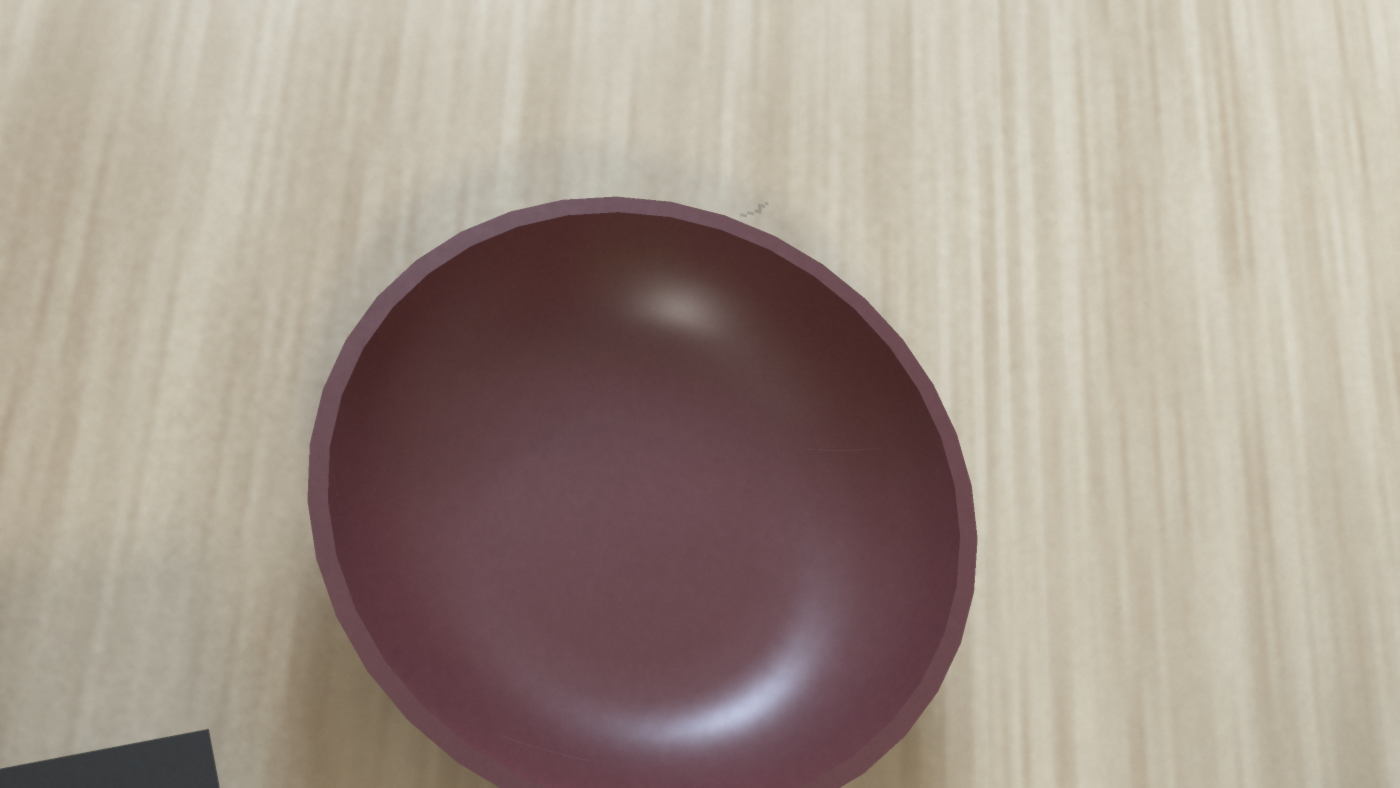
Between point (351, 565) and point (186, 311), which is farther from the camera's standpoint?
point (186, 311)

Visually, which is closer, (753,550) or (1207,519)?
(753,550)

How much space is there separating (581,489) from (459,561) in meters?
0.024

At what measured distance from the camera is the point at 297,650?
1.044 feet

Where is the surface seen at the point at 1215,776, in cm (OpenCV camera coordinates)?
(8.7, 6.5, 34.9)

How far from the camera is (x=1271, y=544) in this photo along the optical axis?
0.372 m

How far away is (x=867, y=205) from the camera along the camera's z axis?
382mm

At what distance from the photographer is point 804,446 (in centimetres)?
34.9

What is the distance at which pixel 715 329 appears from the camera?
0.351 metres

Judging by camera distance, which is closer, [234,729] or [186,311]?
[234,729]

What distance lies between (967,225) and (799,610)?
0.294 ft

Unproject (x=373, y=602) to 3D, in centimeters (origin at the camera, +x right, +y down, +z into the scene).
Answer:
(-4.9, 3.1, 30.8)

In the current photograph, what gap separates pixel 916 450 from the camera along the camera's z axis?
0.341 metres

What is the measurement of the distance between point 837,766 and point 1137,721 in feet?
0.223

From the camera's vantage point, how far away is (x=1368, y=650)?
36.8cm

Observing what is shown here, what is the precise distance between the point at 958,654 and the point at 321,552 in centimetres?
11.1

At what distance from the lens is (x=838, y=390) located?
349 mm
